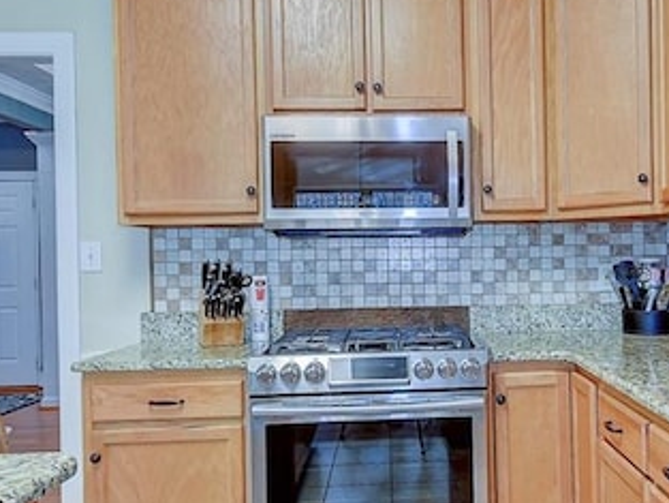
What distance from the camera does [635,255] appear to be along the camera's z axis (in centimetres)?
266

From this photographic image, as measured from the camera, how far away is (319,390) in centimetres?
217

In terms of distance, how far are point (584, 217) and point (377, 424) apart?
98 cm

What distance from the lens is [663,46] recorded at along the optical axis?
2050mm

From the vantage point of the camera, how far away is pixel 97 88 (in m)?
2.88

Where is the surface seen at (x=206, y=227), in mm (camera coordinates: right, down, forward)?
(-466, -89, 2798)

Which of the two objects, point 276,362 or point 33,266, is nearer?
point 276,362

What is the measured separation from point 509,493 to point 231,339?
1109mm

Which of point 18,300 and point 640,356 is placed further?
point 18,300

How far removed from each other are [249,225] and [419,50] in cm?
90

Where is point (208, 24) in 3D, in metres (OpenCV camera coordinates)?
(-0.41, -0.76, 2.49)

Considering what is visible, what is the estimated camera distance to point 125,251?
113 inches

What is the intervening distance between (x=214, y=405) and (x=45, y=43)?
1.57 metres

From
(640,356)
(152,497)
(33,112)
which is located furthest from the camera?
(33,112)

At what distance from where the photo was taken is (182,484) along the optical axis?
2285 mm

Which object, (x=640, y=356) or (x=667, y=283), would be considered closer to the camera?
(x=640, y=356)

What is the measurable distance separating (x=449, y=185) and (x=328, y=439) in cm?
90

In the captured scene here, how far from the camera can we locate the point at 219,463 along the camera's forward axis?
2271 millimetres

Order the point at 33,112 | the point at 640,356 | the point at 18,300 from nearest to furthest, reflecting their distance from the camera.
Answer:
the point at 640,356 → the point at 33,112 → the point at 18,300

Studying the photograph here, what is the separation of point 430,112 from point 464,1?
0.41 m

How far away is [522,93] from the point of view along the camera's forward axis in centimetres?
239

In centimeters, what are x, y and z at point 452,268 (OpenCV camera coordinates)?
(47, 7, 272)

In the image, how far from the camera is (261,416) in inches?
86.2
